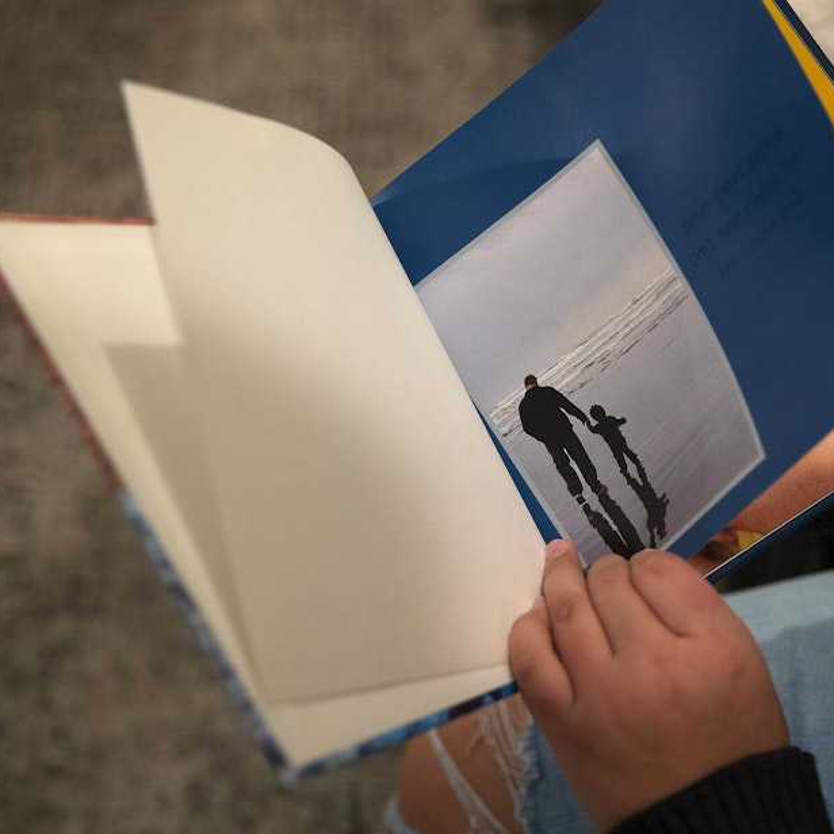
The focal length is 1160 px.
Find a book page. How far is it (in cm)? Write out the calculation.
Pixel: (325, 414)
Opposite edges: (190, 100), (428, 674)
Span in pixels = √((428 − 190)² + (674 − 100)²) = 621 px
Actual span ≈ 23.0 cm
Distance from the camera = focal length × actual span / span in pixels = 1160 × 23.0 / 621 = 43.0 cm
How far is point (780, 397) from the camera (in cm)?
43.8
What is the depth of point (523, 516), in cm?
48.1
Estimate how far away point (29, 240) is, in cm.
39.8
